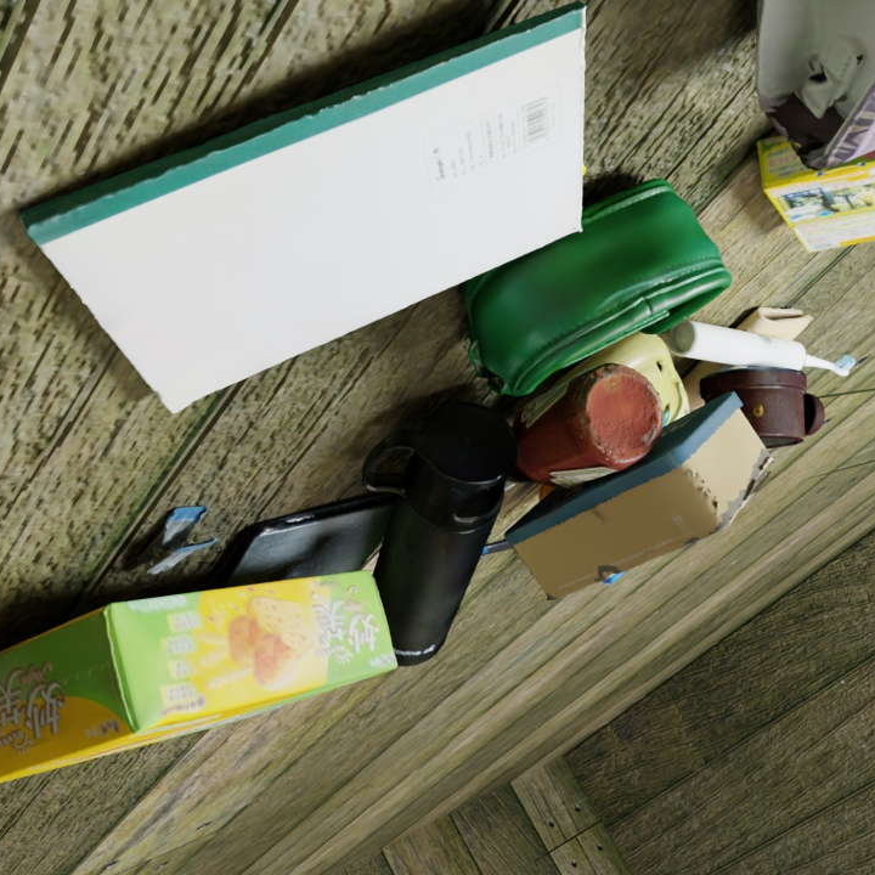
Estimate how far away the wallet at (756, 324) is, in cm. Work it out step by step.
Opposite edges: (687, 403), (811, 316)
Physical size across the line of sight ≈ 12.4 cm
Apparent size = √((811 − 687)² + (403 − 316)²) = 151 px
Focal length ≈ 1120 px
Depth = focal length × physical size / apparent size = 1120 × 12.4 / 151 = 92.0 cm
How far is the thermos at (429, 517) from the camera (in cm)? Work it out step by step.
Opposite edges: (485, 407), (400, 665)
Physical size across the line of sight ≈ 18.2 cm
Apparent size = √((485 − 400)² + (665 − 407)²) = 272 px
Depth = focal length × physical size / apparent size = 1120 × 18.2 / 272 = 74.9 cm
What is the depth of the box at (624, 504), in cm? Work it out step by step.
Opposite edges: (530, 574), (759, 440)
Physical size across the line of sight ≈ 16.4 cm
Apparent size = √((759 − 530)² + (574 − 440)²) = 265 px
Depth = focal length × physical size / apparent size = 1120 × 16.4 / 265 = 69.3 cm
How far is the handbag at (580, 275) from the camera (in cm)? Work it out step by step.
Opposite edges: (469, 355), (709, 236)
Physical size across the line of sight ≈ 14.2 cm
Apparent size = √((709 − 469)² + (355 − 236)²) = 268 px
Depth = focal length × physical size / apparent size = 1120 × 14.2 / 268 = 59.3 cm
